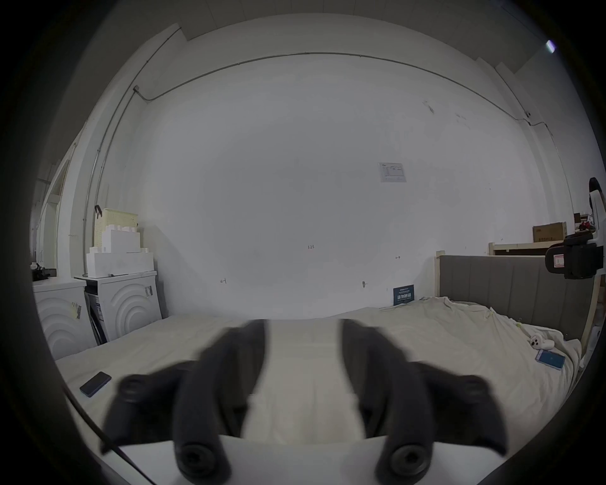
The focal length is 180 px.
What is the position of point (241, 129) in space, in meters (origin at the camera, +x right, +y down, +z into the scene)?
(-0.518, -0.944, 1.239)

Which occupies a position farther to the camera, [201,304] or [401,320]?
[201,304]

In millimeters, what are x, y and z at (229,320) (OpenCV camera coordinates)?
(-492, 519, 1055)

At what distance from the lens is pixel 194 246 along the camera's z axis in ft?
3.957

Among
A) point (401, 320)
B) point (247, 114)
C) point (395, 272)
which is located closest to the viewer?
point (401, 320)

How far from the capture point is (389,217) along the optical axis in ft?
3.839

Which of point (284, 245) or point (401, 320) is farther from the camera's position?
point (284, 245)

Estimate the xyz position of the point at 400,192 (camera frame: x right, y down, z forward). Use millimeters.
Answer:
(718, -379, 1175)

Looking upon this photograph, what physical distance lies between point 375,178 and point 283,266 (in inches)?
35.78

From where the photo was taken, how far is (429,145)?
3.874ft

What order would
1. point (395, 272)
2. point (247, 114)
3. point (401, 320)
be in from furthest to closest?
point (247, 114)
point (395, 272)
point (401, 320)

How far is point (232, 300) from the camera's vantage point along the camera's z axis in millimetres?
1174

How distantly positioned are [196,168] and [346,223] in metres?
1.283

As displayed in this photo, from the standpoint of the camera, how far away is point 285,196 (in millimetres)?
1198

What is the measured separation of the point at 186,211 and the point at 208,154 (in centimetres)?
51.0

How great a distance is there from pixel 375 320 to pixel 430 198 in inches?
40.46

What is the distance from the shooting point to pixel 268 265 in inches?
46.43

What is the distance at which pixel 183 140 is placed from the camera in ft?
4.135

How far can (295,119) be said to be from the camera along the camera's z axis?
4.027 ft

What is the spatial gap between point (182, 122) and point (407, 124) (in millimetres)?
2177

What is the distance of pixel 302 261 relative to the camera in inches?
46.21

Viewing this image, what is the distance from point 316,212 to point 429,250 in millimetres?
916

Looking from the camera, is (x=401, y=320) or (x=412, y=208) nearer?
(x=401, y=320)
